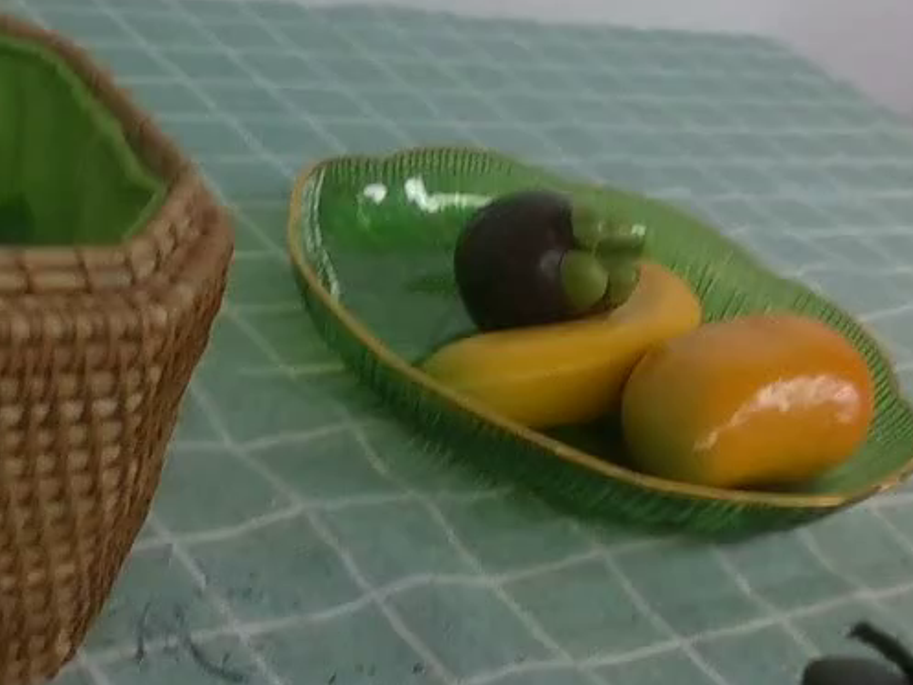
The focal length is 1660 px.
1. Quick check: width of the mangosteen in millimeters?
70 millimetres
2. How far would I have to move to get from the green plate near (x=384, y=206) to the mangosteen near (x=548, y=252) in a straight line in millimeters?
92 millimetres
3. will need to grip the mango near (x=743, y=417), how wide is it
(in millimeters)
63 millimetres
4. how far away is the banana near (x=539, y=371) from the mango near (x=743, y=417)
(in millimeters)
70 millimetres
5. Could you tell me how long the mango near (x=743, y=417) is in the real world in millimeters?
92 millimetres
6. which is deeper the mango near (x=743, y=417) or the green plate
the green plate
